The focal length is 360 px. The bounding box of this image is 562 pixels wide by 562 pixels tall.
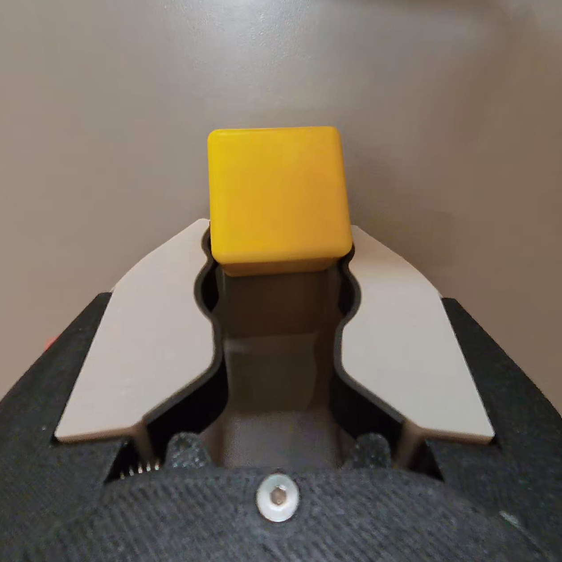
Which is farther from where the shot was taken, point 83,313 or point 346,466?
point 83,313

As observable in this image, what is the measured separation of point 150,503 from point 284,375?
0.301 feet

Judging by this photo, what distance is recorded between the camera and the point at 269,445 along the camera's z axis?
13.9cm

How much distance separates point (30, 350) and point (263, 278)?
9.0 cm

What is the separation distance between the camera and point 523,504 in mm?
55

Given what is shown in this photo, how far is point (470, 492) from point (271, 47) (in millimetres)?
172

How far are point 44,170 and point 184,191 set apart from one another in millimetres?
57

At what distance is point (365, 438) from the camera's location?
62 mm

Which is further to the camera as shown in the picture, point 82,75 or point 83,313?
point 82,75

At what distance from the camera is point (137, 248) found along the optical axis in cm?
14.2

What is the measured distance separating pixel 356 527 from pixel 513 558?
1.9 centimetres

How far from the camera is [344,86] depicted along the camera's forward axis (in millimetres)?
154

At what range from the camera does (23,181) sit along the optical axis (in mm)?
142

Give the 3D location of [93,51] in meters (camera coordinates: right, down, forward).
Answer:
(-0.081, -0.100, 0.149)

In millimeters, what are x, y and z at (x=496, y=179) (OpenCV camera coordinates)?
(95, -45, 154)

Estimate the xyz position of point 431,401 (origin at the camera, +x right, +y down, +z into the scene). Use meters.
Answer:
(0.028, 0.022, 0.069)

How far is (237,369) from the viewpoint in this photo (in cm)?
14.1

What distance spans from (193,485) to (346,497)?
0.02 meters

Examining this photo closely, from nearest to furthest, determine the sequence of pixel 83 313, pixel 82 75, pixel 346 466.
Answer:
1. pixel 346 466
2. pixel 83 313
3. pixel 82 75

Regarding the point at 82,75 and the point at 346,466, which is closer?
the point at 346,466

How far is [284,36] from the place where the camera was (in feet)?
0.51

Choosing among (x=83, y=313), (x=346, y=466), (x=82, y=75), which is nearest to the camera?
(x=346, y=466)

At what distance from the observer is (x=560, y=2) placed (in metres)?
0.17
